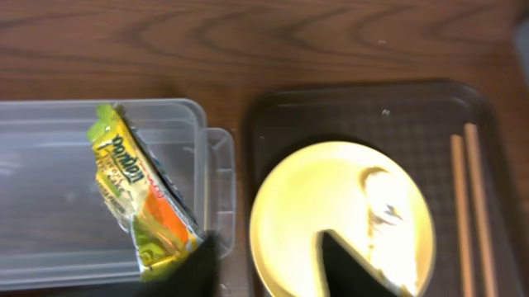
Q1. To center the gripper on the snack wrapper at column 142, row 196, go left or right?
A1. It's left for the snack wrapper at column 142, row 196.

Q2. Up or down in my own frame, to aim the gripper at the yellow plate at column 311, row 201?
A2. To aim directly at the yellow plate at column 311, row 201, the end effector must shift, in its own frame, down.

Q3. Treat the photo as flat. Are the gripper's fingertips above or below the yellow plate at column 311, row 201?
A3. The gripper's fingertips appear below the yellow plate at column 311, row 201 in the photo.

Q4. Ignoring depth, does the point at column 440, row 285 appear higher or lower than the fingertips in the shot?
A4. The point at column 440, row 285 is lower in the shot.

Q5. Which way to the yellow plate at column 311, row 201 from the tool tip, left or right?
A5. I'm going with right.

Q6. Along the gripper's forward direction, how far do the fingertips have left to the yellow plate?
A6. I'd say 163 millimetres.

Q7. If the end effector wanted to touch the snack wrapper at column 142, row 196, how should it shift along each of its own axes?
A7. Move 87 millimetres left, 41 millimetres down and 84 millimetres forward.

